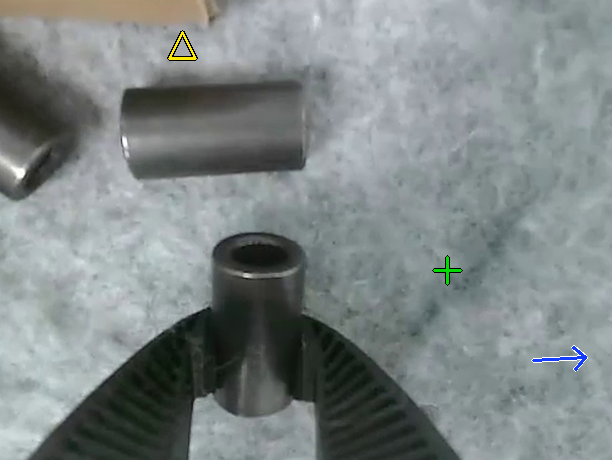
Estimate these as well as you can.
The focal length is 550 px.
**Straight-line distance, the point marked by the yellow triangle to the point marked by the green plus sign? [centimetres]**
7.7 centimeters

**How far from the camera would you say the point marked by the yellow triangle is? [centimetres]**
11.6 centimeters

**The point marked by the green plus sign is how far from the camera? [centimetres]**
12.8 centimeters

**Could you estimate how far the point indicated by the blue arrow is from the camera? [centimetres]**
13.4 centimeters

